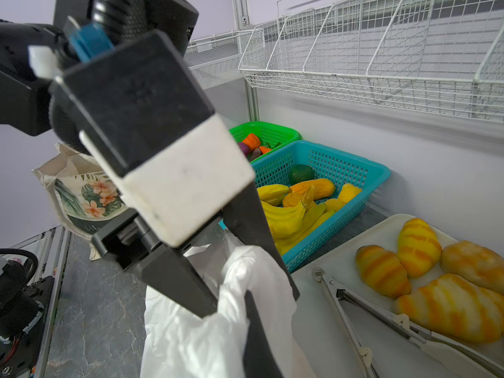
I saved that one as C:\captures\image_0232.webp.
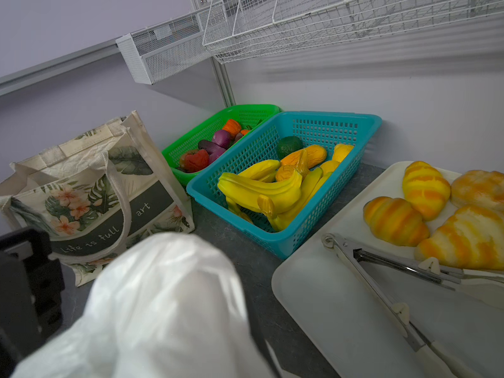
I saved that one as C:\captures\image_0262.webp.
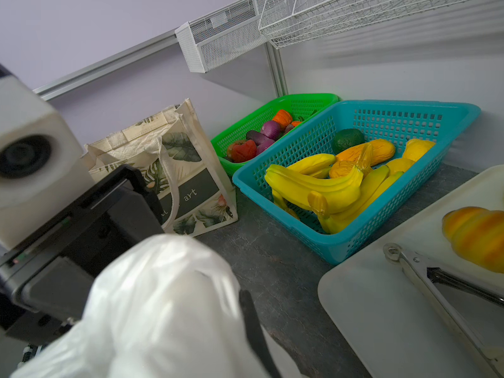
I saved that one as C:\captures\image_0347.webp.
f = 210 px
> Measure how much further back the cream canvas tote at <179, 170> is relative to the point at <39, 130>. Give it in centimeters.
34 cm
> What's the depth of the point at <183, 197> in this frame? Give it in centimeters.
43 cm
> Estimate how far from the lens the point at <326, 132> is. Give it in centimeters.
54 cm
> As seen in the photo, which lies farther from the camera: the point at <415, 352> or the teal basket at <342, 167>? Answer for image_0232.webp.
The teal basket at <342, 167>
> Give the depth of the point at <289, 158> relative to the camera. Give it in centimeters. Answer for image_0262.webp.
52 cm
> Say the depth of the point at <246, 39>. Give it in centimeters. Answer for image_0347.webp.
51 cm
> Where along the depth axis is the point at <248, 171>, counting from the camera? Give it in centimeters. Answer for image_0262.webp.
49 cm
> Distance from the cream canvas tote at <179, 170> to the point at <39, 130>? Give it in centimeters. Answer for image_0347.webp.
35 cm
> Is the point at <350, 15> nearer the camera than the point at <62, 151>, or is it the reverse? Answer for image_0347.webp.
The point at <62, 151>
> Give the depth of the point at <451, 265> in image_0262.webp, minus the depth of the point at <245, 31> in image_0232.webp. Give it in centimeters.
-36 cm
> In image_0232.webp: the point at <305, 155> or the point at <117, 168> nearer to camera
The point at <117, 168>
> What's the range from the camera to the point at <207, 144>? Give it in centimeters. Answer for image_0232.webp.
5 cm
